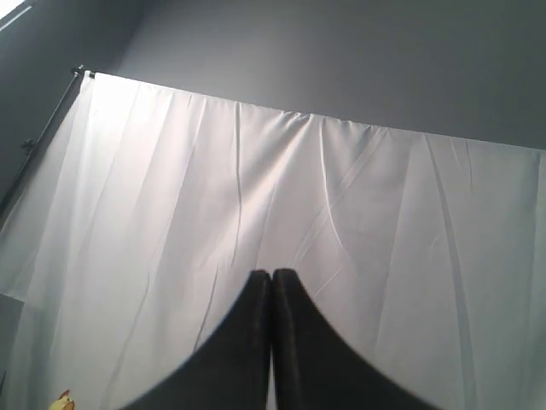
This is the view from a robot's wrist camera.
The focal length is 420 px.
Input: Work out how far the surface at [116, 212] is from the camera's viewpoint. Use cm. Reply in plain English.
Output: The estimated depth of the surface at [116, 212] from the camera is 112.2cm.
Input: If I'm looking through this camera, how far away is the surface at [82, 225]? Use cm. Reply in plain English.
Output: In camera coordinates, the surface at [82, 225] has a depth of 114.2cm.
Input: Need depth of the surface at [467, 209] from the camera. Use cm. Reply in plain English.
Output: From the lens, the surface at [467, 209] is about 86.2cm away.
